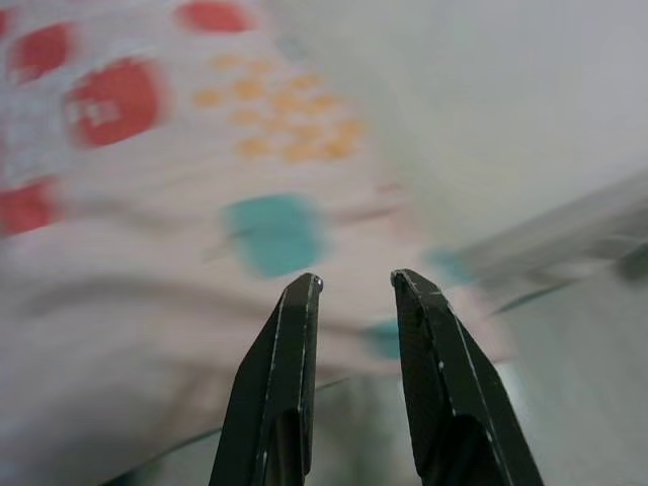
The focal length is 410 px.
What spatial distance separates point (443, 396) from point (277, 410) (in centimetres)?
2.8

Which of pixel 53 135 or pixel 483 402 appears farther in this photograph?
pixel 53 135

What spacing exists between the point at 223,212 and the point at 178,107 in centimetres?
10.0

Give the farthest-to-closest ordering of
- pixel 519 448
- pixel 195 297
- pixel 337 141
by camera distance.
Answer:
pixel 337 141, pixel 195 297, pixel 519 448

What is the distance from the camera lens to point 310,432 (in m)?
0.09

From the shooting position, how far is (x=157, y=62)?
1.105 ft

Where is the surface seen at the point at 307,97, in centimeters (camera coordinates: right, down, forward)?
(-1.7, -12.0, 34.7)

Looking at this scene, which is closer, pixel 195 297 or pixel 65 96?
pixel 195 297

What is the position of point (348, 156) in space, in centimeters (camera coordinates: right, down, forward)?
(1.7, -6.7, 32.7)

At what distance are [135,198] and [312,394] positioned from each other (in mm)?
235

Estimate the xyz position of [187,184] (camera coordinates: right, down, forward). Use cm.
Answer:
(-9.4, -3.7, 27.7)

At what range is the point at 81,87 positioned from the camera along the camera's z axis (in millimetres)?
333

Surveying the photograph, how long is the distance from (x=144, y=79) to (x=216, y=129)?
0.09 m

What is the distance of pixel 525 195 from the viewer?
0.40 m

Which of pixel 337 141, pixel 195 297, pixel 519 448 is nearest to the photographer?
pixel 519 448

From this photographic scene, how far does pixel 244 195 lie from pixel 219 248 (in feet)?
0.13

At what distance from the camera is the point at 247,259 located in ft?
0.86

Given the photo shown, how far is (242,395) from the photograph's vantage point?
2.83 inches

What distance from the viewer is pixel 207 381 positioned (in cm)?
26.8

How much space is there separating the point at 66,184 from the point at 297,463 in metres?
0.29

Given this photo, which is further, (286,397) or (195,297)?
(195,297)

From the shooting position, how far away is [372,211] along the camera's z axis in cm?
30.5

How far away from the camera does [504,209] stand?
15.64 inches
